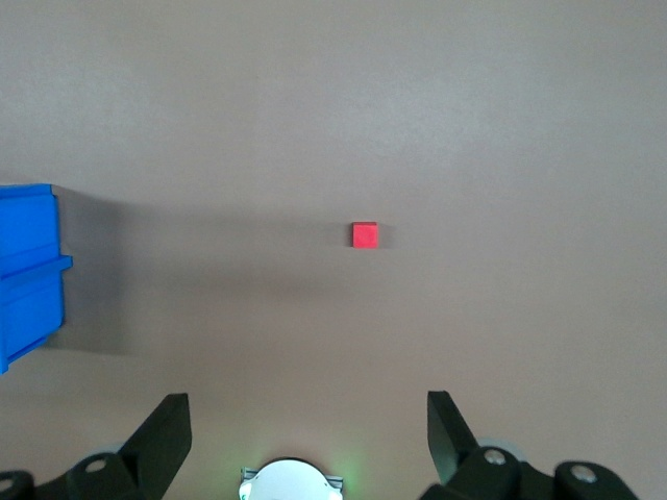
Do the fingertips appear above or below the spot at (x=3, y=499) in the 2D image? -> In the 2D image, the fingertips are above the spot at (x=3, y=499).
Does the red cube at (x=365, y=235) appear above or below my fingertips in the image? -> The red cube at (x=365, y=235) appears above the fingertips in the image.
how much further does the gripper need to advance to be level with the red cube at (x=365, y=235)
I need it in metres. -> Around 0.441m to go.
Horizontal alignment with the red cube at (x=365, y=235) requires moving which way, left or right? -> Right, I think.
